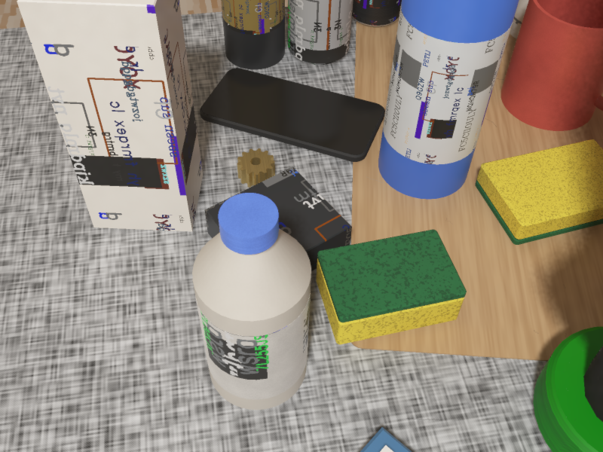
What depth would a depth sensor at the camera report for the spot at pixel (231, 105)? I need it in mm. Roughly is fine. 608
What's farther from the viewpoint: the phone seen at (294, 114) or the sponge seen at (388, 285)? phone
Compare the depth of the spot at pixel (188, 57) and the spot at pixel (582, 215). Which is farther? spot at pixel (188, 57)
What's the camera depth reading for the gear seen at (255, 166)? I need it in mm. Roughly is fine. 549
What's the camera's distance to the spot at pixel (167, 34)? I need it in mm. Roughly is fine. 408
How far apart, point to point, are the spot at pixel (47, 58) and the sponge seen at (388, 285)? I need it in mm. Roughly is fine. 258
